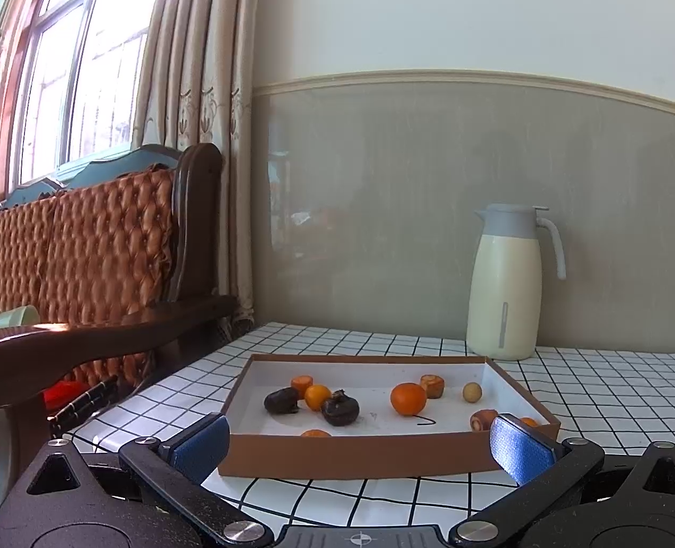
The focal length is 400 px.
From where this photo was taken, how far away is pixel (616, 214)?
675 mm.

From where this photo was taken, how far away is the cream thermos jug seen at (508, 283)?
628 mm.

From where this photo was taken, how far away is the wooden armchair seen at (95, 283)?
789 mm.

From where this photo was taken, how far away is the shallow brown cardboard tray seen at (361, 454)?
319 mm.

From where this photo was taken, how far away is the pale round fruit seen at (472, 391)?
475 mm.

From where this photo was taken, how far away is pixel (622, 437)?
355 mm.

